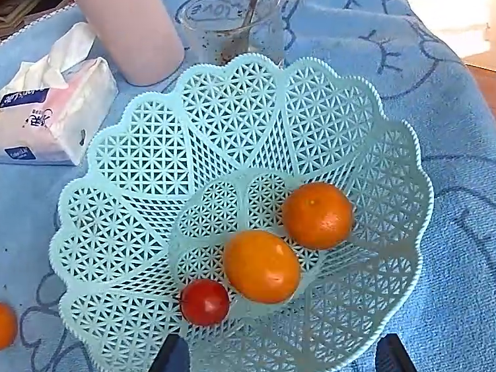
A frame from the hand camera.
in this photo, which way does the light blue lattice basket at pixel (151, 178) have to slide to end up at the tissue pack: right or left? left
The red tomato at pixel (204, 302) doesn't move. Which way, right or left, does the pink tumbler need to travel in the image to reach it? right
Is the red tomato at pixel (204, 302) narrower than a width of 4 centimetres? yes
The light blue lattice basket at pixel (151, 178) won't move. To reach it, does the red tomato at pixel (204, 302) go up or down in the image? up
